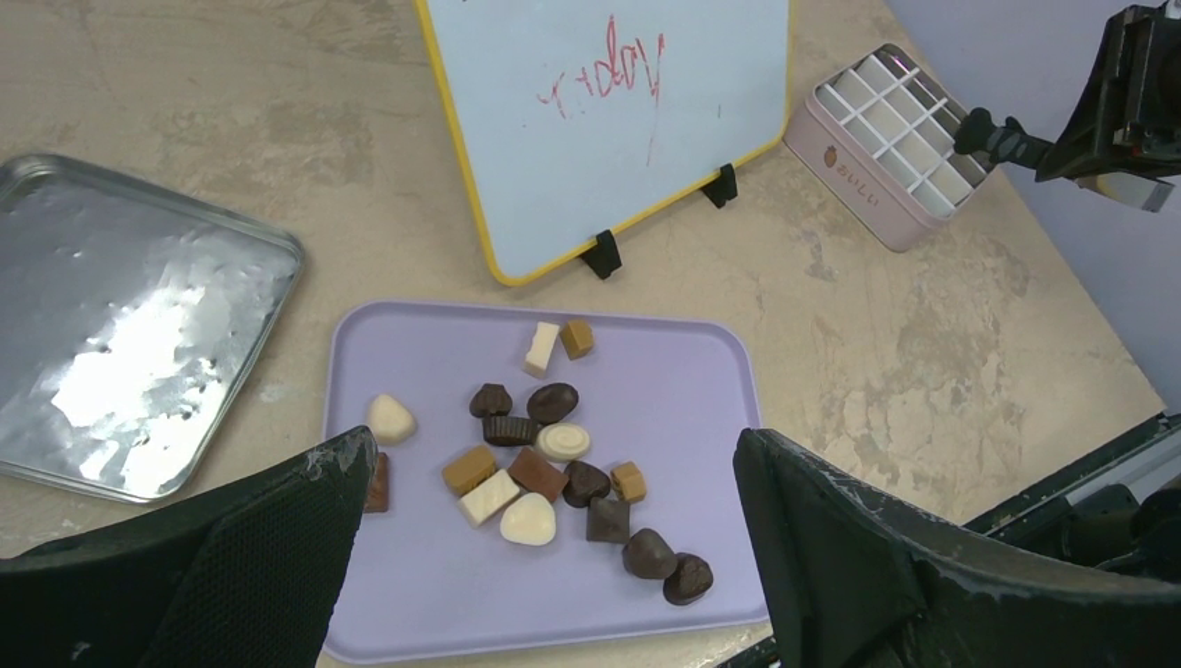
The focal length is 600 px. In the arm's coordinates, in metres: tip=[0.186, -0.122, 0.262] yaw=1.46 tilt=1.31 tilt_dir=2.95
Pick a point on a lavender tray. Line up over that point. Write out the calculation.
Lavender tray: pixel (453, 592)
Where the gripper would land: (469, 559)
Offset right in the image ≈ -0.008 m
Offset up in the image ≈ -0.018 m
Image right, in the arm's axes = (cos(yaw), sin(yaw)) = (cos(1.46), sin(1.46)) = (0.111, 0.994)
Image up, in the arm's axes = (-sin(yaw), cos(yaw)) = (-0.994, 0.111)
Move = offset right × image right + offset up × image up = -0.008 × (0.111, 0.994) + (-0.018) × (-0.994, 0.111) = (0.017, -0.010) m
Goal = tip + move = (0.186, -0.122) + (0.017, -0.010) = (0.203, -0.132) m
Length of the move = √(0.017² + (-0.010)²) = 0.01972 m
Lined up before the move (within 0.02 m)? 0.01972 < 0.02, so yes
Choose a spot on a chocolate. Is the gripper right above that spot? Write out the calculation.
Chocolate: pixel (552, 404)
Where the gripper would land: (469, 559)
Offset right in the image ≈ 0.043 m
Offset up in the image ≈ 0.097 m
Image right, in the arm's axes = (cos(yaw), sin(yaw)) = (cos(1.46), sin(1.46)) = (0.111, 0.994)
Image up, in the arm's axes = (-sin(yaw), cos(yaw)) = (-0.994, 0.111)
Move = offset right × image right + offset up × image up = 0.043 × (0.111, 0.994) + 0.097 × (-0.994, 0.111) = (-0.092, 0.054) m
Goal = tip + move = (0.186, -0.122) + (-0.092, 0.054) = (0.094, -0.068) m
Length of the move = √((-0.092)² + 0.054²) = 0.107 m
Lined up (within 0.02 m)? 0.107 ≥ 0.02, so no
